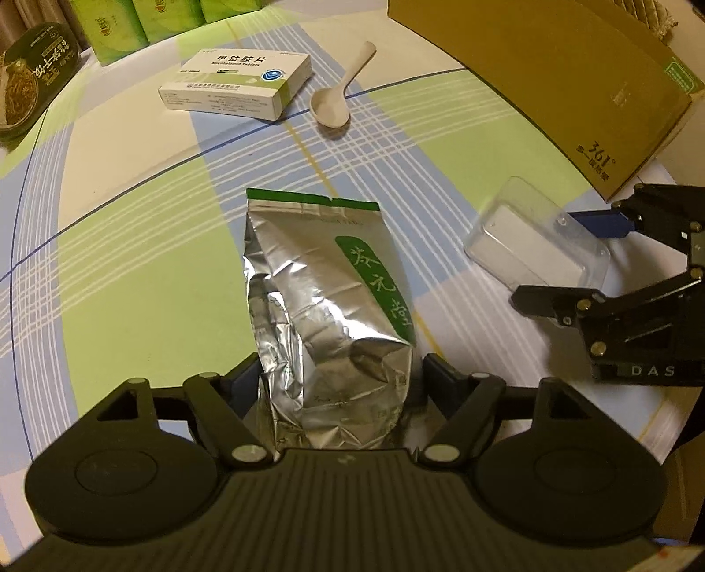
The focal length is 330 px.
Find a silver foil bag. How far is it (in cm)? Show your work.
Location: (326, 284)
Edge pixels: (252, 323), (410, 310)
Size in pixels = sqrt((410 - 252)^2 + (323 - 310)^2) = 159 px
Physical size ≈ 6.2 cm
Distance = focal length * physical size / size in pixels = 330 * 6.2 / 159 = 12.9 cm
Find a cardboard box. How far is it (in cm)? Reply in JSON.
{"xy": [586, 72], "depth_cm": 15.6}
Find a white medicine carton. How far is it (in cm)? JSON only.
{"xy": [255, 84], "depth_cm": 21.2}
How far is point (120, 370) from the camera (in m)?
0.156
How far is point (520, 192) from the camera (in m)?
0.207
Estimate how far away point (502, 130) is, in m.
0.233
